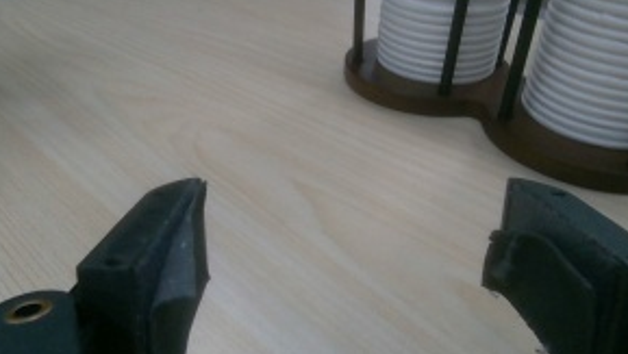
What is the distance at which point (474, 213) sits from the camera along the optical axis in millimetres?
204

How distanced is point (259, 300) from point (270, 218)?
44 mm

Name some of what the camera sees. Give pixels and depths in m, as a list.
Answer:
- holder [600, 155]: 0.220 m

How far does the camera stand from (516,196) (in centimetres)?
9.4

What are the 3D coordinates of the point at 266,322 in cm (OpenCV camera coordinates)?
(-1.6, 4.9, 15.8)

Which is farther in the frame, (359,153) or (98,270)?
(359,153)

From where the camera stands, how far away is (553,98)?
23.4 cm

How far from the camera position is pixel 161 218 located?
0.079 metres

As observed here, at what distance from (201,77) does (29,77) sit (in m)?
0.114

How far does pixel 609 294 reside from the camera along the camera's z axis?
69 millimetres

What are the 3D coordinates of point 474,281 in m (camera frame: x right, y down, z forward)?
(0.059, 0.038, 0.174)

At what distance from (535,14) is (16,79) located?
12.18 inches

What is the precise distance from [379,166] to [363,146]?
19mm

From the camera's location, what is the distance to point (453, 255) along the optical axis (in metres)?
0.184

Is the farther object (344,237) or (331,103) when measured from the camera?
(331,103)

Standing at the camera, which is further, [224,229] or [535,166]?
[535,166]

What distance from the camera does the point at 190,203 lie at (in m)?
0.088

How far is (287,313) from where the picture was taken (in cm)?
16.1
